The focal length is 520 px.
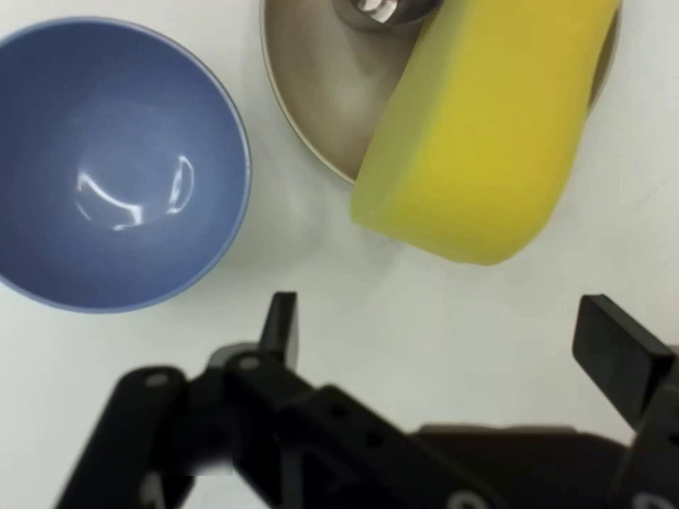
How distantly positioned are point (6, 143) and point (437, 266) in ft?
0.953

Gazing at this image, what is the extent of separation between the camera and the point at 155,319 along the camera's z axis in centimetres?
38.7

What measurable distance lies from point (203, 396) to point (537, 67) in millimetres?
185

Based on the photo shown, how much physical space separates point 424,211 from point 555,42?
0.290 ft

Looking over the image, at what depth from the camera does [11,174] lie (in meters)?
0.283

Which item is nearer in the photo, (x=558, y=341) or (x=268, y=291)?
(x=268, y=291)

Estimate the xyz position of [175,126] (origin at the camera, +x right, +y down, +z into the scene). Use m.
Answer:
(-0.102, -0.079, 0.322)

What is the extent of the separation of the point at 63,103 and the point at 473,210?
9.08 inches

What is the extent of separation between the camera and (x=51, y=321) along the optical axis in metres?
0.379

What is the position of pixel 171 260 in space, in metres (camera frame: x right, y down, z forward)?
(-0.108, 0.004, 0.334)

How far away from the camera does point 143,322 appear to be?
387mm

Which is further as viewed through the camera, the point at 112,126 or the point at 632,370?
the point at 112,126

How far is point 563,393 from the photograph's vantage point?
45.1 cm

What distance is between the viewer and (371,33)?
343 mm

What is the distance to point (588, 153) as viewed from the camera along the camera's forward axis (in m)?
0.390

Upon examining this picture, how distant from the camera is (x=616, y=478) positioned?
0.243 ft

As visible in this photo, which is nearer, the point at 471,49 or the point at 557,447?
the point at 557,447
